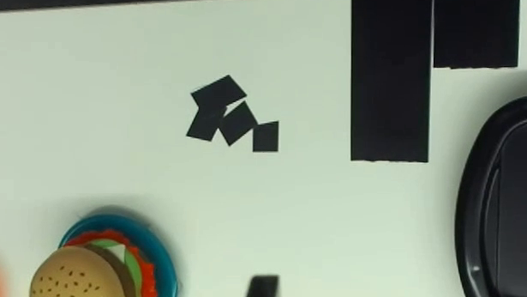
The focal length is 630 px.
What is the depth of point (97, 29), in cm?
42.7
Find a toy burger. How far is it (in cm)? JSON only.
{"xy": [103, 287], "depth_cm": 40.1}
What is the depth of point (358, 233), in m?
0.418
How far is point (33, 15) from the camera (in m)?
0.435
